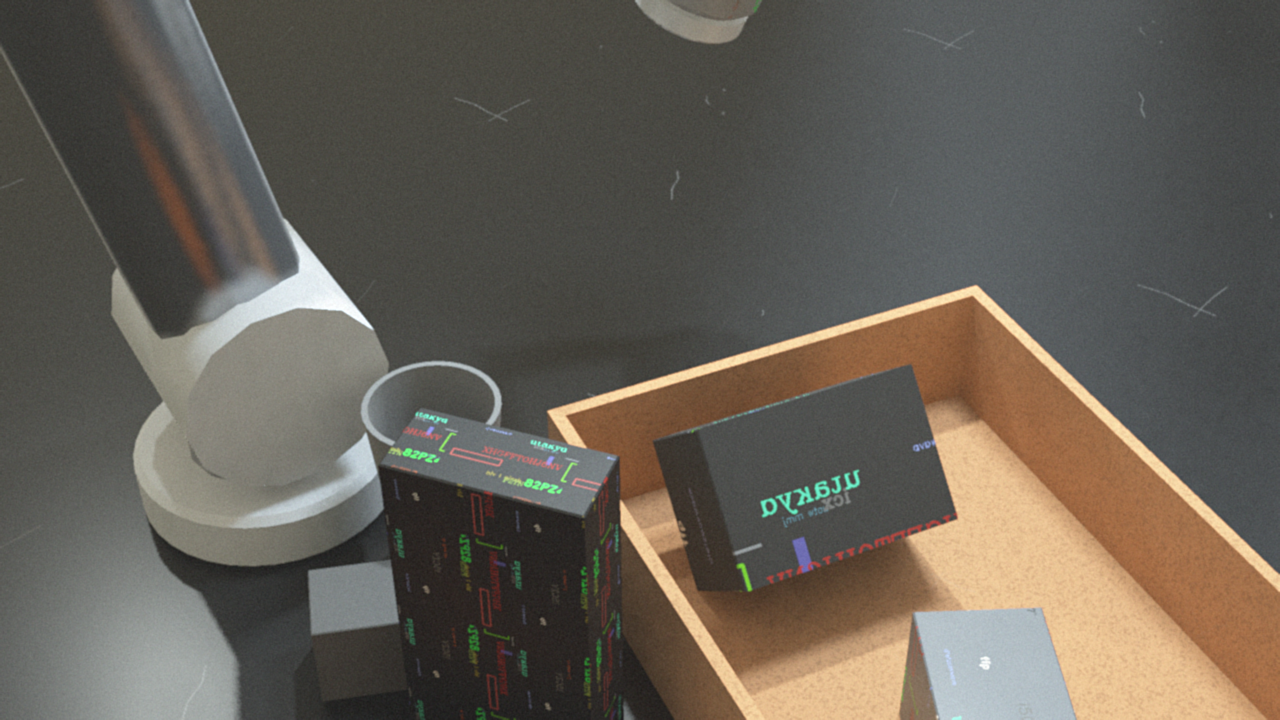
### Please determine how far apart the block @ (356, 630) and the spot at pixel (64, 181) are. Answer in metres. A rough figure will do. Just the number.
0.54

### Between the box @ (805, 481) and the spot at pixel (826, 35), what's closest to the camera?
box @ (805, 481)

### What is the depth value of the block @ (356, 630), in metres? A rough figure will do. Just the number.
0.80

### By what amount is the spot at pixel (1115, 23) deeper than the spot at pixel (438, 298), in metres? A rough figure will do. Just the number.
0.29

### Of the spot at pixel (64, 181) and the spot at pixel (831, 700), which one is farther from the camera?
spot at pixel (64, 181)

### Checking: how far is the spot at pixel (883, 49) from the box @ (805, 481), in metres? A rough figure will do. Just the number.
0.60

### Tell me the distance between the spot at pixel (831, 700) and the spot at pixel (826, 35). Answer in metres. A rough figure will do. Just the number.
0.68

